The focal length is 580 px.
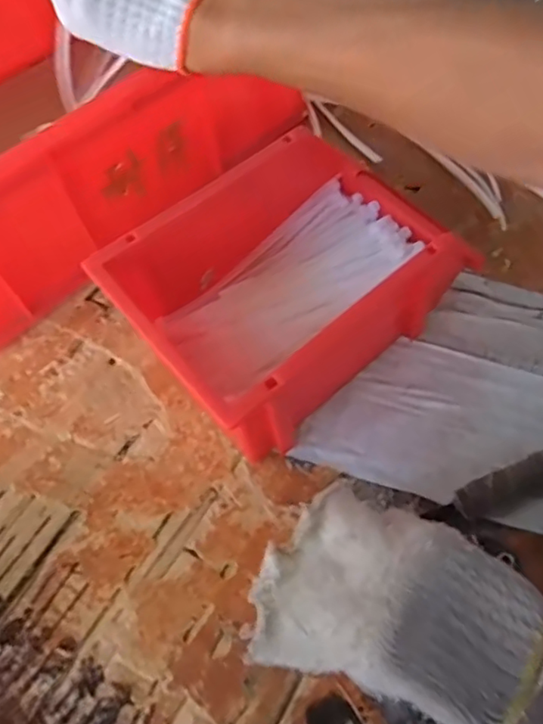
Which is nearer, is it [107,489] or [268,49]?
[268,49]

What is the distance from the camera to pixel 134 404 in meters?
0.46

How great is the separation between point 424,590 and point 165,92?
0.38 m

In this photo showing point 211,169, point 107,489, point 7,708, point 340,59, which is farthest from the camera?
point 211,169

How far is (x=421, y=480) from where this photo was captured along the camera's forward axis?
41.1cm

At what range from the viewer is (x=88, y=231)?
47.6cm

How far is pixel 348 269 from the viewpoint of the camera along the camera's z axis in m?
0.45

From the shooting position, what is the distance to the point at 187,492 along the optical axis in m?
0.42

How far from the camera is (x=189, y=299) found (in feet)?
1.51

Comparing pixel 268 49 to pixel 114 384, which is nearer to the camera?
pixel 268 49

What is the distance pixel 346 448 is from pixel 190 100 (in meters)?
0.30

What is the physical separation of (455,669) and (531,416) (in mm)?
221

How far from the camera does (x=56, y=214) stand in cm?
44.0

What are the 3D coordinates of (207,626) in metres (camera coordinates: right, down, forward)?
(-0.039, 0.166, 0.384)

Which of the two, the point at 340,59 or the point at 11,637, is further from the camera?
the point at 11,637

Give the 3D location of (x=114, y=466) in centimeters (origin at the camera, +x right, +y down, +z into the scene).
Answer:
(-11.2, 7.4, 43.6)

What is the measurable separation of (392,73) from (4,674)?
0.41 metres

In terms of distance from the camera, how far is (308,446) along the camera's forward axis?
16.79 inches

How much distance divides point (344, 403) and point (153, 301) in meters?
0.16

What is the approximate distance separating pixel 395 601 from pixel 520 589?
0.06 meters

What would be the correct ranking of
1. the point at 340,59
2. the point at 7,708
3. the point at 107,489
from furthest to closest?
the point at 107,489 → the point at 7,708 → the point at 340,59

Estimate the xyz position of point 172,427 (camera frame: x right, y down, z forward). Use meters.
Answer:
(-0.073, 0.048, 0.447)

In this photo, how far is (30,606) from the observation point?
399 millimetres
